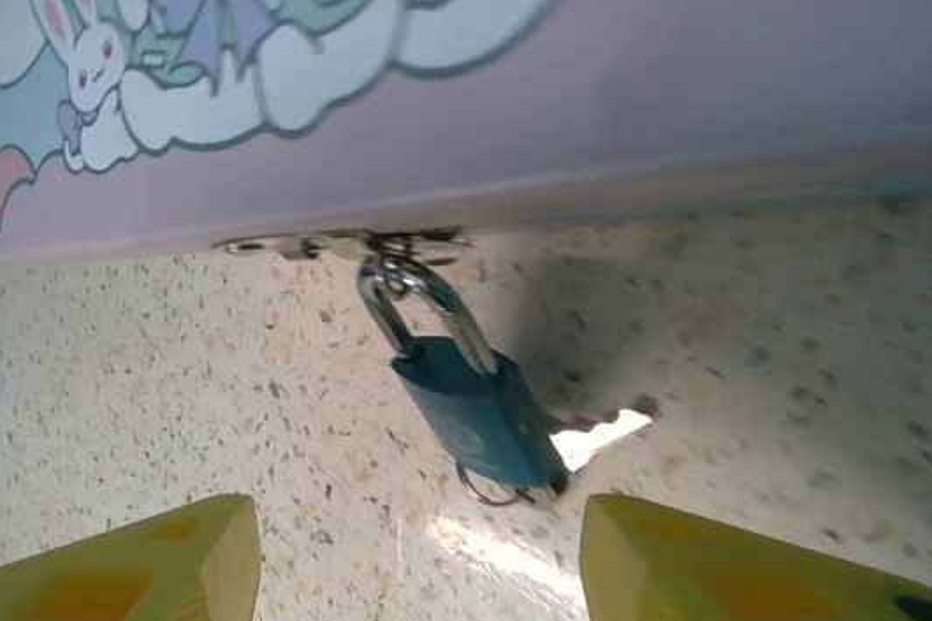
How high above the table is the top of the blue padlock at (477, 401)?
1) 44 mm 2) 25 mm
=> 1) 44 mm
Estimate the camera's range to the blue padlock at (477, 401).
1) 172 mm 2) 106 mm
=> 2) 106 mm
